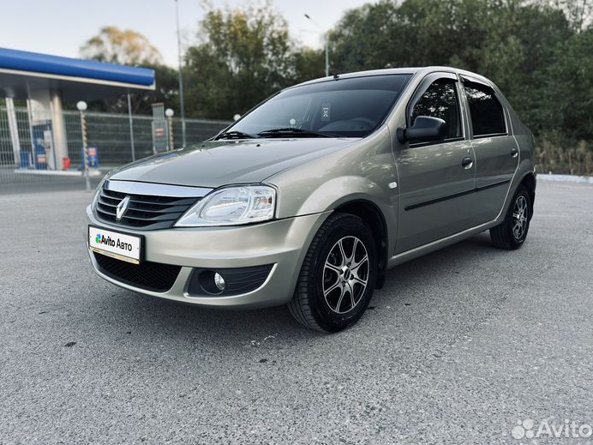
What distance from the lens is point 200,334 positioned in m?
2.99

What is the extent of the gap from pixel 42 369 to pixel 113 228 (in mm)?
836

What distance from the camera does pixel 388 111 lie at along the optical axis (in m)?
3.35

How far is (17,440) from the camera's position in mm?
1972

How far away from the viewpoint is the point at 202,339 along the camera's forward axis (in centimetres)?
292

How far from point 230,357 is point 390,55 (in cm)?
2461

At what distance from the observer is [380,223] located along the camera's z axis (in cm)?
317

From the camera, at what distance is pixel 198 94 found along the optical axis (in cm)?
3456

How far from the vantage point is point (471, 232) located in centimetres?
422

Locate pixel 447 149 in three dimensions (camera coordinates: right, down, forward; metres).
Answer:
(1.15, -0.55, 3.71)

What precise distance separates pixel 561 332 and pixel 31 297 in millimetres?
3731

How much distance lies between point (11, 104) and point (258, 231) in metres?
26.1

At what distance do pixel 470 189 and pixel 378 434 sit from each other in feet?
8.38

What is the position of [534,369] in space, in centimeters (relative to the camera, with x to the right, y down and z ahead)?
(121, 75, 250)

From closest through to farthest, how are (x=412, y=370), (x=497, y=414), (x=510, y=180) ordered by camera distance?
(x=497, y=414) < (x=412, y=370) < (x=510, y=180)

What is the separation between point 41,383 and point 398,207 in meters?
2.30

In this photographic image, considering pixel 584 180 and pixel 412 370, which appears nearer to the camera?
pixel 412 370

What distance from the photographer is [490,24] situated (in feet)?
72.7

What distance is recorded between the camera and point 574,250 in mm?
5052

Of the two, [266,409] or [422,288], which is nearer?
[266,409]

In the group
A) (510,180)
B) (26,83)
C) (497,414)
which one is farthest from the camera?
(26,83)

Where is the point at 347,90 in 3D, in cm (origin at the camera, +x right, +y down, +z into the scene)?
(39, -102, 378)
